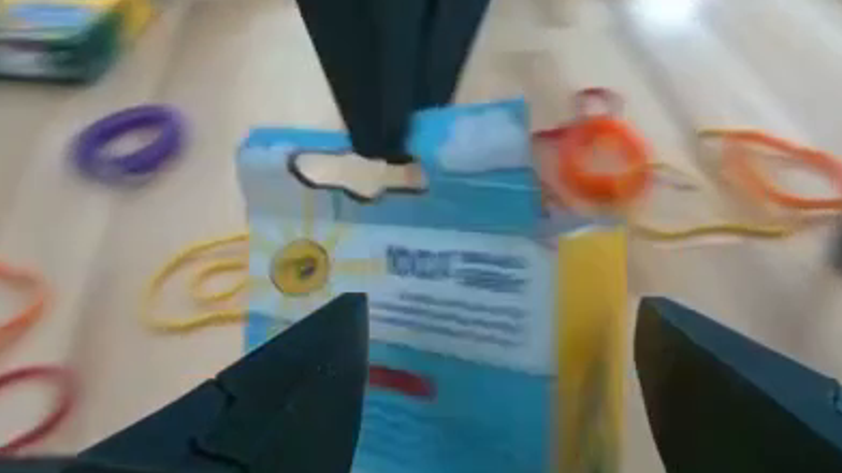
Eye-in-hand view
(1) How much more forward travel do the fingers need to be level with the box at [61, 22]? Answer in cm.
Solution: 29.9
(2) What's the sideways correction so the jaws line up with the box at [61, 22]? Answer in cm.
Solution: left 22.7
